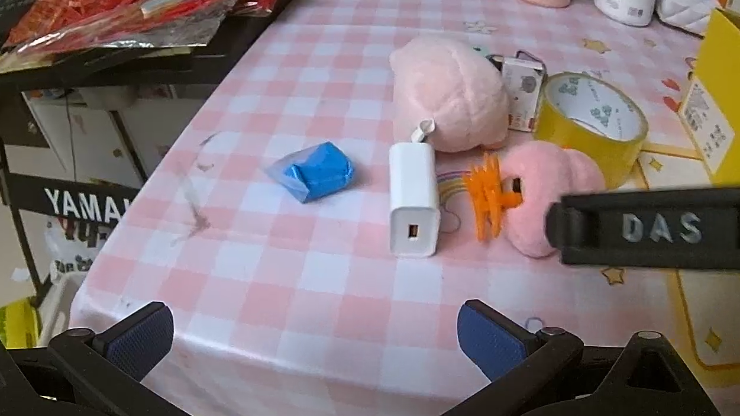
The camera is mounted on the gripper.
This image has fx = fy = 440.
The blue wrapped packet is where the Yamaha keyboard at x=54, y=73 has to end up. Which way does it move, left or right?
Right
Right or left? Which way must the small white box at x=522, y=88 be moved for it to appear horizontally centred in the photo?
Left
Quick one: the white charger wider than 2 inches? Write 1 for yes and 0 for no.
0
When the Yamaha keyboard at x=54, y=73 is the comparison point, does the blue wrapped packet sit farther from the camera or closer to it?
Closer
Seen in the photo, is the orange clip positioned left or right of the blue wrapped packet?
Right
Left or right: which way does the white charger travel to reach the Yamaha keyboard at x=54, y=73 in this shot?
Left
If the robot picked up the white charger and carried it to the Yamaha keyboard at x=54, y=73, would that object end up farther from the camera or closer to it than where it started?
Farther
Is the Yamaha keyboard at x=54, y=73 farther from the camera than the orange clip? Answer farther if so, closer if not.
Farther
